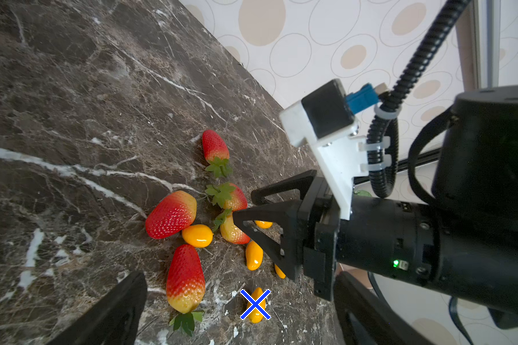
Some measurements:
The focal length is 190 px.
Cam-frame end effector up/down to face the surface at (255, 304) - down
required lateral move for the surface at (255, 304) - right
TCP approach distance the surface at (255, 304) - 9 centimeters
